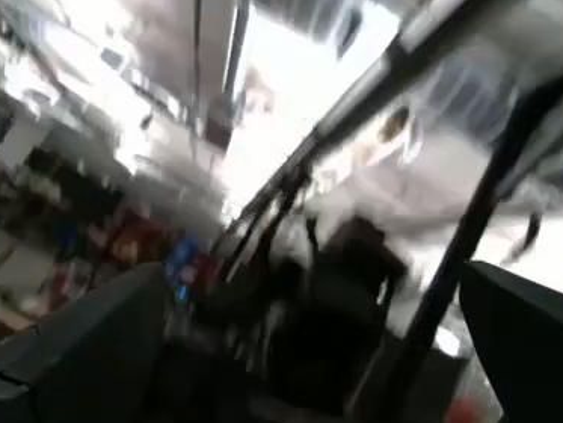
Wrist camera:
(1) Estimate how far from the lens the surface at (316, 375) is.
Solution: I'd say 31.4 centimetres.
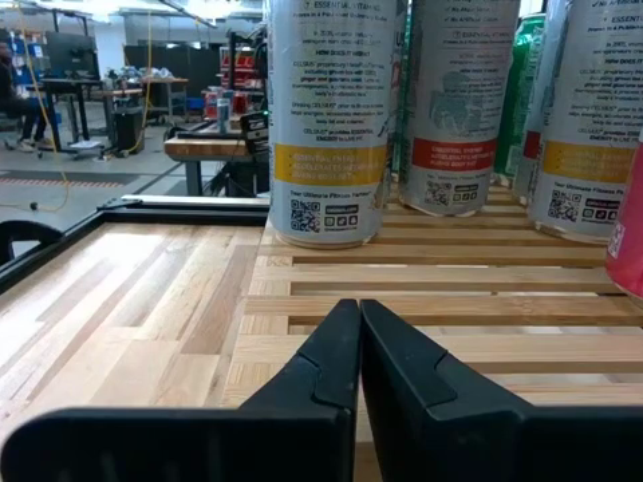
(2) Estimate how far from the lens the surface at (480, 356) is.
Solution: I'd say 13.1 centimetres.
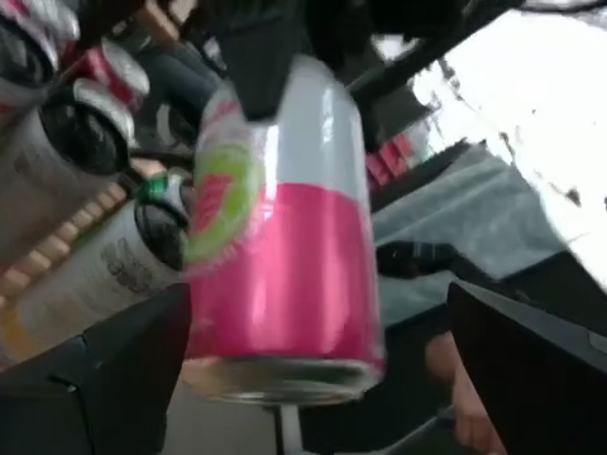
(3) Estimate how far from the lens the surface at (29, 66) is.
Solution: I'd say 20.8 centimetres.
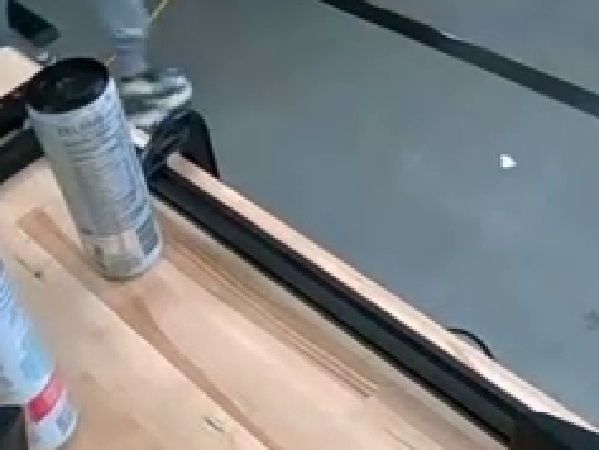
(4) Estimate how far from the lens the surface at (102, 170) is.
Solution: I'd say 52.4 centimetres.
